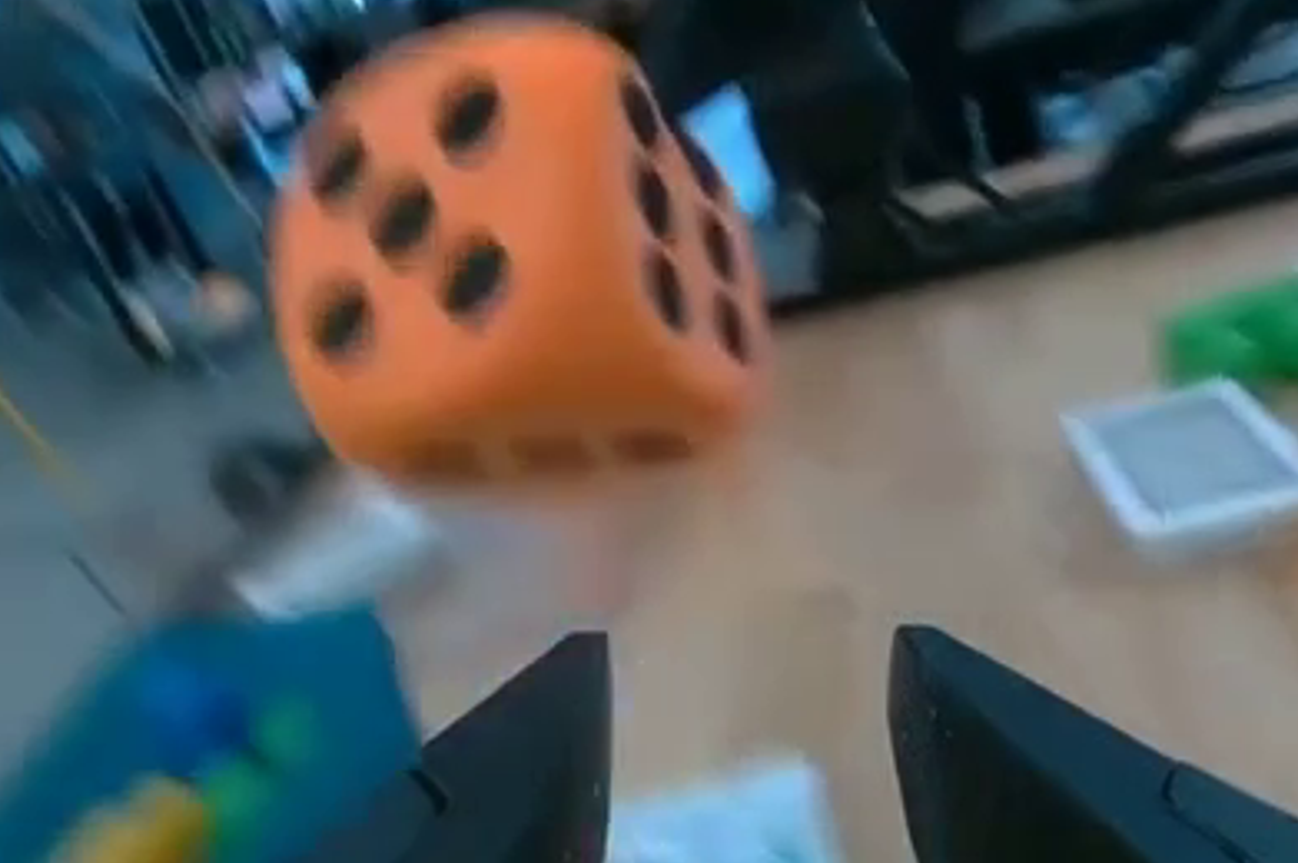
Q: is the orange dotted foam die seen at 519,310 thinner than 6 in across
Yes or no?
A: yes
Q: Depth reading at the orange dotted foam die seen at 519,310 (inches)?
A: ~7.5 in
